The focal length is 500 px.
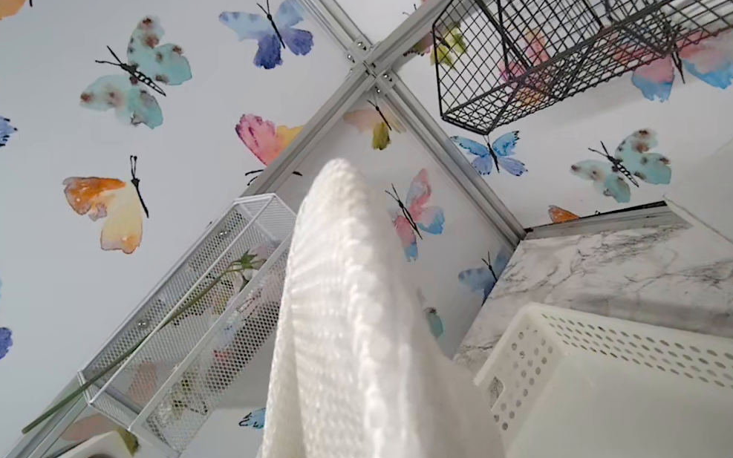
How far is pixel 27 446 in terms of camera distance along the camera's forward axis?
0.588 metres

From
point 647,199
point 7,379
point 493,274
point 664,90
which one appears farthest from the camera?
point 493,274

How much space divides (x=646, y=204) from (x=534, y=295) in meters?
0.207

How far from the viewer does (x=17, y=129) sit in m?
0.658

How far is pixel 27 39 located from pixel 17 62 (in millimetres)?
31

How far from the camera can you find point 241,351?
565 mm

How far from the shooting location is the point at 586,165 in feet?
2.359

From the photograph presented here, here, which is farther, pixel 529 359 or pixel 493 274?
pixel 493 274

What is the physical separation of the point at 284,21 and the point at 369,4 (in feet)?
0.460

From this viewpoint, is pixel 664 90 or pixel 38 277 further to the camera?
pixel 38 277

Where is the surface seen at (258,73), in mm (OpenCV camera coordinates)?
(-159, -222, 780)

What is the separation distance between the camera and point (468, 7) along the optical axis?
623 millimetres

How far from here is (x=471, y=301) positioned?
90.3 centimetres

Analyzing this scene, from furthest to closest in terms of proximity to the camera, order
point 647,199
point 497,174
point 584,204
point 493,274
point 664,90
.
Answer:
point 493,274 > point 497,174 > point 584,204 > point 647,199 > point 664,90

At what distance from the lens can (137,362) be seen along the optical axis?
612 mm

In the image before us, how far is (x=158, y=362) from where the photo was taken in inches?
24.44

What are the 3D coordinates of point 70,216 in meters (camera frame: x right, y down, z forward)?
(-0.370, -0.016, 0.672)

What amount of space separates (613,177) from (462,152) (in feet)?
0.872

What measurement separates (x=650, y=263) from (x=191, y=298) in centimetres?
57.8

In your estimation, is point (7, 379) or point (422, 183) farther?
point (422, 183)

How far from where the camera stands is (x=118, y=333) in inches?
24.00

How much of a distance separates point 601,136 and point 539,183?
0.517 ft

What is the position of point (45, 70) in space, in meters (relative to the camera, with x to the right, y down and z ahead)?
(-0.402, -0.189, 0.675)
